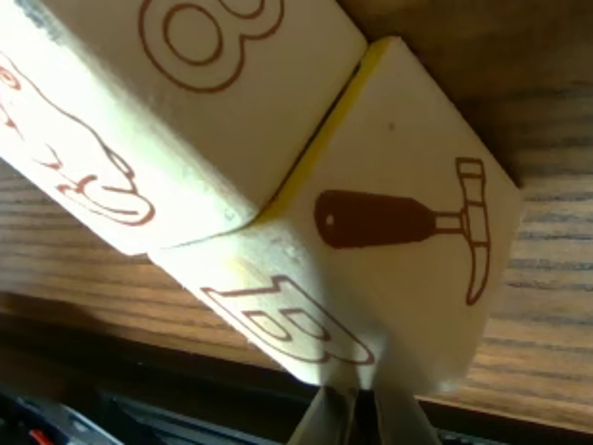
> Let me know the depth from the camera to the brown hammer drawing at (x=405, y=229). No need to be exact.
0.07 m
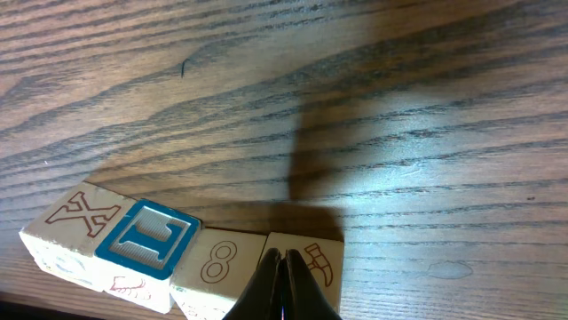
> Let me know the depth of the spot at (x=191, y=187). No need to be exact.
0.12 m
